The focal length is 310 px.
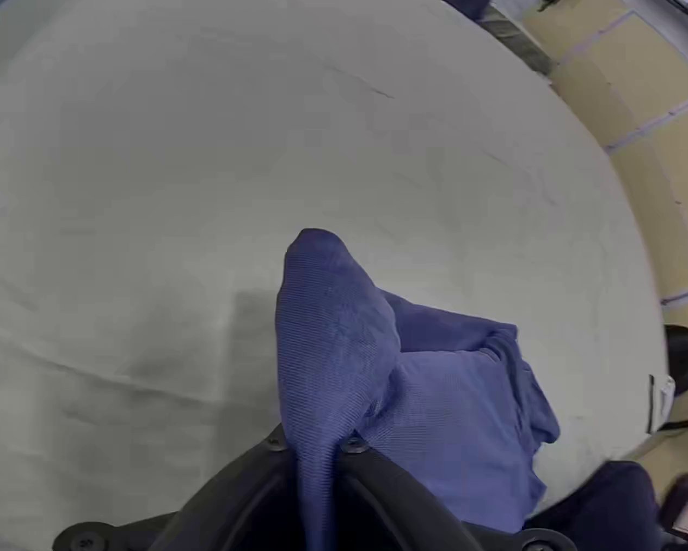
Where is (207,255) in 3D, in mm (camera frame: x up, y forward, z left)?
(13, 182, 86)

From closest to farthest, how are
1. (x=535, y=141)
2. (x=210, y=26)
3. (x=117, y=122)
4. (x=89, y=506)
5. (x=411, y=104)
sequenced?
(x=89, y=506) → (x=117, y=122) → (x=210, y=26) → (x=411, y=104) → (x=535, y=141)

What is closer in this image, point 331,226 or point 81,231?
point 81,231

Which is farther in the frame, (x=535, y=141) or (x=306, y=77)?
(x=535, y=141)

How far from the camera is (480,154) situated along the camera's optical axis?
0.367 m

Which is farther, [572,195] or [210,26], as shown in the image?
[572,195]

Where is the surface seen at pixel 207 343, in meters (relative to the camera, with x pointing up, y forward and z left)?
(-0.040, 0.167, 0.080)

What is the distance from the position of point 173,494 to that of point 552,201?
23.51 inches

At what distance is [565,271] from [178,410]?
1.618ft

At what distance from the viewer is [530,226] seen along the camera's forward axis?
1.215ft

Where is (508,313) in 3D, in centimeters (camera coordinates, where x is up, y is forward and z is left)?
(-3.8, 29.3, -17.1)

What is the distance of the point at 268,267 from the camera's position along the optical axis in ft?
0.649

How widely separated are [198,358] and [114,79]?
0.248 meters

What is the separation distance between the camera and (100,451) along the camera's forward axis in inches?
4.69

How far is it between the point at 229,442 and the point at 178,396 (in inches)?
1.59

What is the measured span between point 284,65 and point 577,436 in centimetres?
56.8

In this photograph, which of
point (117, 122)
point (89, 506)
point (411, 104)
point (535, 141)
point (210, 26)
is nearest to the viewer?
point (89, 506)

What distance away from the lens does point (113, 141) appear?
172 millimetres

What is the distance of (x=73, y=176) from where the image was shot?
0.152m

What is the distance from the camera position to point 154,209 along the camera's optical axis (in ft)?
0.573

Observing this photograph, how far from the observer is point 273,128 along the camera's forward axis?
23.5cm

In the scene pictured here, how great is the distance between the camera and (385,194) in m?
0.264

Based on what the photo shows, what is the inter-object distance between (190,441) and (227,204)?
153 millimetres
